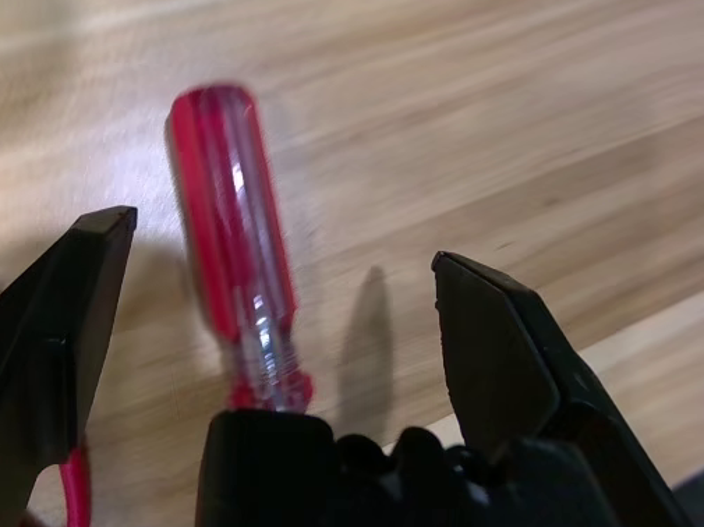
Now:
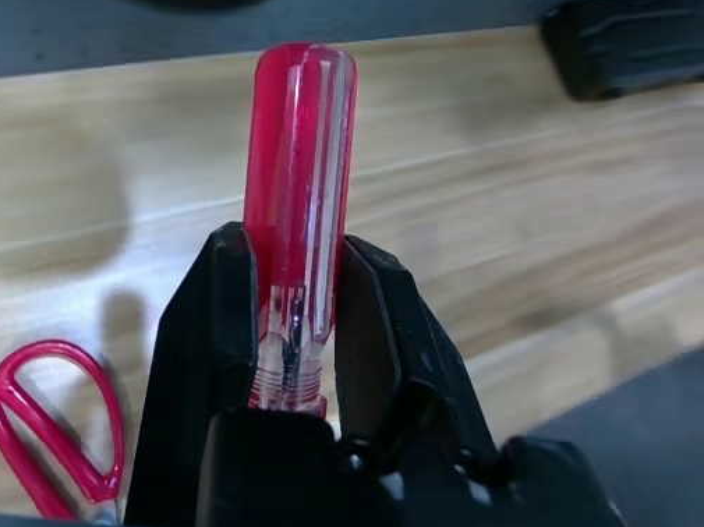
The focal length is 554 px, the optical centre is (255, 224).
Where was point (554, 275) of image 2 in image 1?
out of view
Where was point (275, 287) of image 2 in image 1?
moved
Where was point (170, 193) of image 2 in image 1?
out of view
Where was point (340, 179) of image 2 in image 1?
moved
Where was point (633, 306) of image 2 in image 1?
out of view
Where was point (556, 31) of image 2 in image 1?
out of view
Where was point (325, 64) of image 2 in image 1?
moved
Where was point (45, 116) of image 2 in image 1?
out of view
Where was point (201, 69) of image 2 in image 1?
out of view
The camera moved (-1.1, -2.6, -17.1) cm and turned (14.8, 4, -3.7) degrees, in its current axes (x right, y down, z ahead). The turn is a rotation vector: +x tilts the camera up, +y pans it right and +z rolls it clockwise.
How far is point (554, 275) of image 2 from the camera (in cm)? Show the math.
Same point in image 1: out of view, so can't triangulate
Estimated depth ~ 36.7 cm
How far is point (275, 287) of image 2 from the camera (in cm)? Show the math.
Same point in image 1: it moved, so can't triangulate
Estimated depth ~ 12.0 cm
